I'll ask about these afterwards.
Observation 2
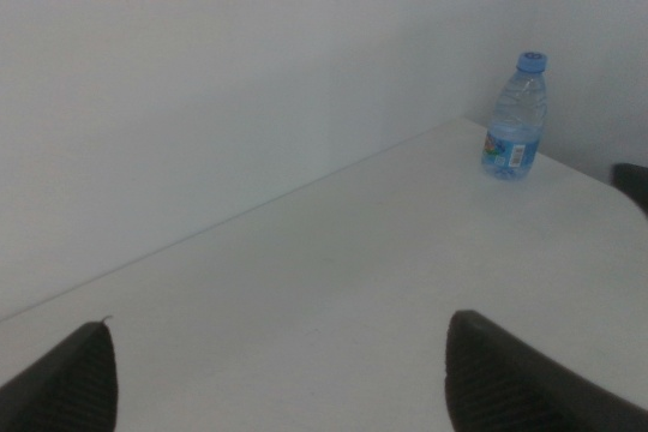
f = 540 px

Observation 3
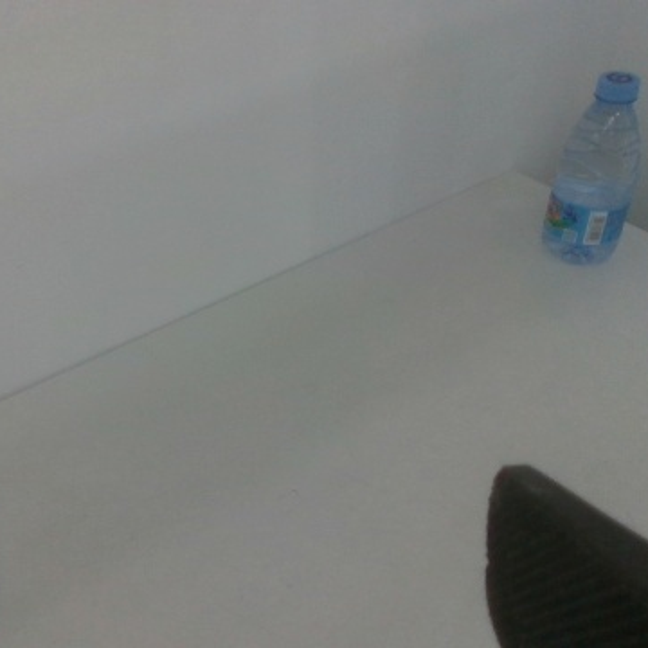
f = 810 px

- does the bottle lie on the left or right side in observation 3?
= right
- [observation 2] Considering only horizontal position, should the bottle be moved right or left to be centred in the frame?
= left
